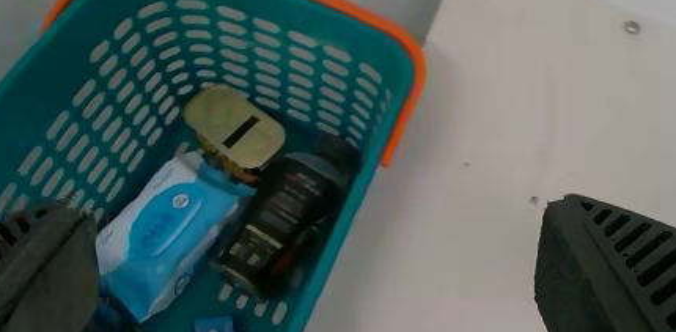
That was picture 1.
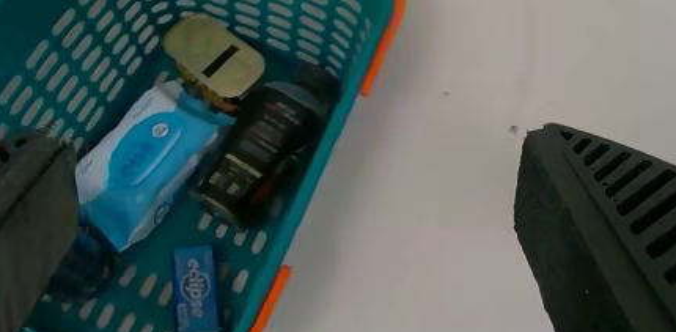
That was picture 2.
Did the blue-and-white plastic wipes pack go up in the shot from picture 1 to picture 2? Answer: yes
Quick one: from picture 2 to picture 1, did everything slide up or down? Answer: down
